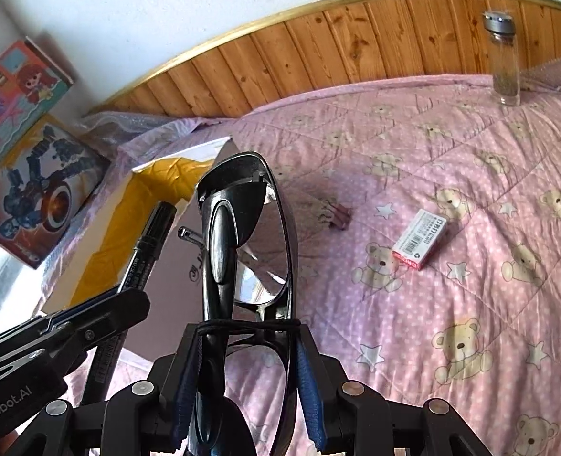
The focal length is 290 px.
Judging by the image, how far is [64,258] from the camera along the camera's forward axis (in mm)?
615

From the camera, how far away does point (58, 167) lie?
737 millimetres

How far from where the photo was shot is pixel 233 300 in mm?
109

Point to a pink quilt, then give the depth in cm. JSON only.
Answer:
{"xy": [486, 236], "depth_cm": 27.6}

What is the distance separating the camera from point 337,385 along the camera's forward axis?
3.09 inches

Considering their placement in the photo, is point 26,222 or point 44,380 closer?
point 44,380

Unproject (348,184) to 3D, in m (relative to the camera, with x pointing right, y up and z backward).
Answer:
(0.100, 0.065, -0.422)

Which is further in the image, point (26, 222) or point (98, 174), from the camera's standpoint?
point (98, 174)

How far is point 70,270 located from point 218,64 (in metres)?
0.598

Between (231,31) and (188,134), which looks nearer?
(231,31)

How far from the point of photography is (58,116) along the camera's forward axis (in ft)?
2.488

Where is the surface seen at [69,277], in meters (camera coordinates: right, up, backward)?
(-0.314, -0.068, -0.354)

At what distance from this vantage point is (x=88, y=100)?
32.76 inches

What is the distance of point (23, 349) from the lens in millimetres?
77

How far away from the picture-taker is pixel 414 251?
290 millimetres

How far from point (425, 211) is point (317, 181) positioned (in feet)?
0.599

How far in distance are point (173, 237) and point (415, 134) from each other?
41.0 centimetres

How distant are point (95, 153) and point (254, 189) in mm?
971
